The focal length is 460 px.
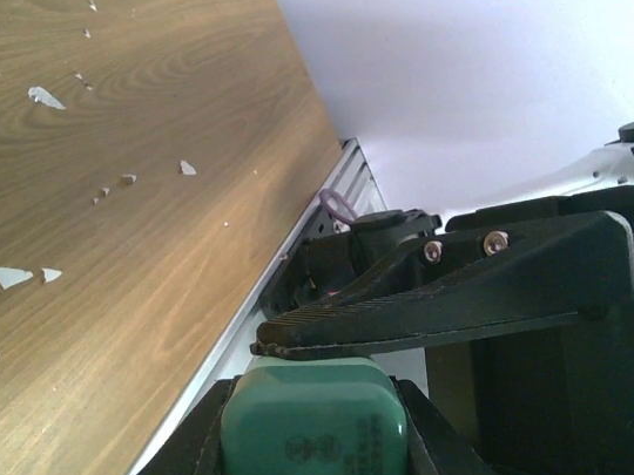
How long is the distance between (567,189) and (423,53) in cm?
31.4

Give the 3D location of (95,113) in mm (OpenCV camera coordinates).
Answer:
(-152, -86, 314)

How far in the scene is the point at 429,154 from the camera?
2.368ft

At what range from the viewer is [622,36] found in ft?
1.85

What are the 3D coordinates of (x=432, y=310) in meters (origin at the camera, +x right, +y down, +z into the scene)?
(0.023, 0.015, 0.092)

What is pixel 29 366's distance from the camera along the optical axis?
9.42 inches

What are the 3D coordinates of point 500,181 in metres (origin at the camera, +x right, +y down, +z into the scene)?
(0.284, -0.087, 0.713)

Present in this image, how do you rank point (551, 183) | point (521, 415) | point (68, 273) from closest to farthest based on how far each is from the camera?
point (521, 415) → point (68, 273) → point (551, 183)

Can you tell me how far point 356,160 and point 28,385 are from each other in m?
0.57

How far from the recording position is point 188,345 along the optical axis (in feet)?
1.12

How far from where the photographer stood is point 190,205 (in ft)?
1.24

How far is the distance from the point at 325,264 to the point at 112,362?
24.2 cm

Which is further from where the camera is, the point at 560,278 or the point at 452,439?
the point at 560,278

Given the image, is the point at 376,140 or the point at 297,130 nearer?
the point at 297,130

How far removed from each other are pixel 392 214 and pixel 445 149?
31.3 centimetres

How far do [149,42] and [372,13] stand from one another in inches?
14.13

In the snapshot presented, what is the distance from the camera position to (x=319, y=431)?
73 mm

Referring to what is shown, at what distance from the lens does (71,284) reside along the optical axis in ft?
0.89

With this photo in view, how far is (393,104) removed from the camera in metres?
0.69

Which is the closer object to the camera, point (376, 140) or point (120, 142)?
point (120, 142)

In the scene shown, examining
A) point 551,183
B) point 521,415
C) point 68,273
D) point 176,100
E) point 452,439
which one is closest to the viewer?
point 452,439

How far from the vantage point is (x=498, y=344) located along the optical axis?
135 millimetres

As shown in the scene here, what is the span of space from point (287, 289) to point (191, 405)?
1.251ft
